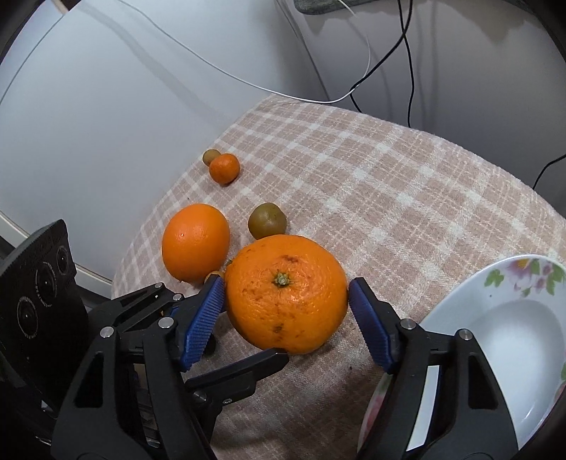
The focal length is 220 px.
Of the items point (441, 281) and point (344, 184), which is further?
point (344, 184)

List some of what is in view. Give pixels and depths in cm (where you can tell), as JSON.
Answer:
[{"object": "flowered plate", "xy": [513, 335]}, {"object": "checked cloth", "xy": [371, 184], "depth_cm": 17.4}, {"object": "big orange", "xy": [287, 304], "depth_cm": 9.8}]

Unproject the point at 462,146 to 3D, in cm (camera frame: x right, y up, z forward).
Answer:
(30.1, 13.0, 26.0)

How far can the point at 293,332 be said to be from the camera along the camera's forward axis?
9.6 cm

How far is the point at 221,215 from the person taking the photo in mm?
191

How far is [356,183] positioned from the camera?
0.592 ft

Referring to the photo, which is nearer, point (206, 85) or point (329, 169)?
point (329, 169)

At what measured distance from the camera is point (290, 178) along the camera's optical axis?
0.717 ft

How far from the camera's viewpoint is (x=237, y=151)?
29.3 cm

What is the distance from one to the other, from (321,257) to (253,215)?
0.278ft

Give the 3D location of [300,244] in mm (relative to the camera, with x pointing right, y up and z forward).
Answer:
(8, -12, 119)

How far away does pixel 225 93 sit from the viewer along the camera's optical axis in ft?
1.024

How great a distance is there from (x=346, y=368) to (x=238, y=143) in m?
0.303

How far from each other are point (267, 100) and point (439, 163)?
0.291 metres

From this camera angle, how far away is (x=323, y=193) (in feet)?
0.625

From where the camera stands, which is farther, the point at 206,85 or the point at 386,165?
the point at 206,85

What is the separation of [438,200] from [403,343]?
0.125m

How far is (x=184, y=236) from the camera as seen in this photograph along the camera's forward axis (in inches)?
6.53
